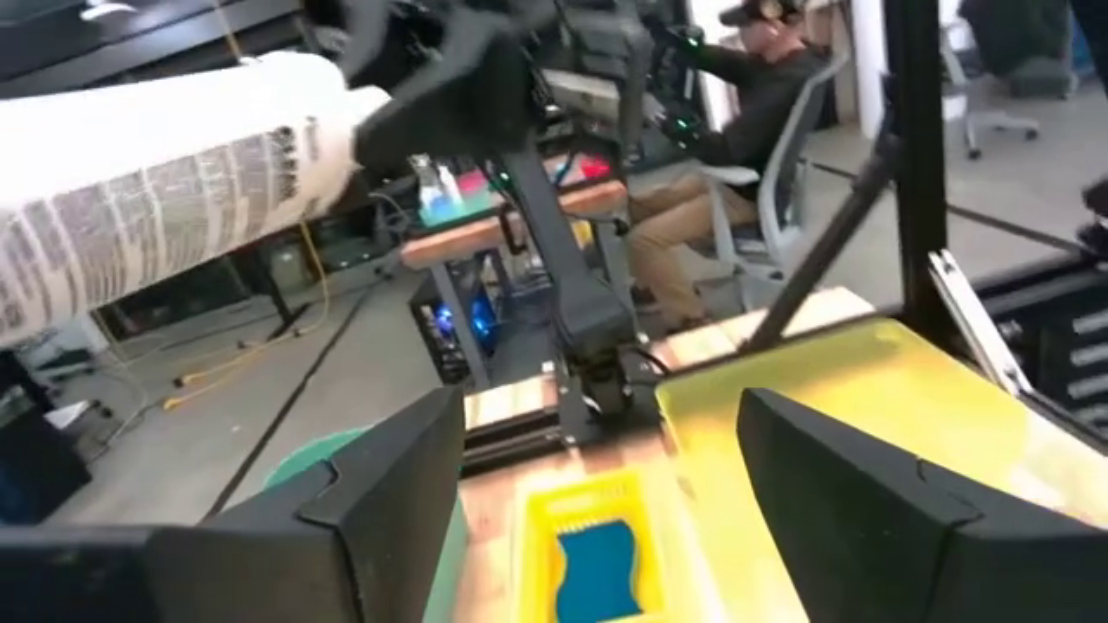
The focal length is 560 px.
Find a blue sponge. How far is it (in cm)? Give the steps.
Position in the image: (598, 582)
Opposite edges: (565, 574), (634, 569)
Span in the image = √((634 − 565)² + (574 − 569)²) = 69 px
Actual span ≈ 5.8 cm
Distance = focal length × actual span ÷ span in the image = 560 × 5.8 ÷ 69 = 47.1 cm
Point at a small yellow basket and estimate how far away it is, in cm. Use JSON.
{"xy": [591, 502], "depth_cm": 50.8}
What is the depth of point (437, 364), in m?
2.62
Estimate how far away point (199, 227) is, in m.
0.16
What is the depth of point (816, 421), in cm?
8.8
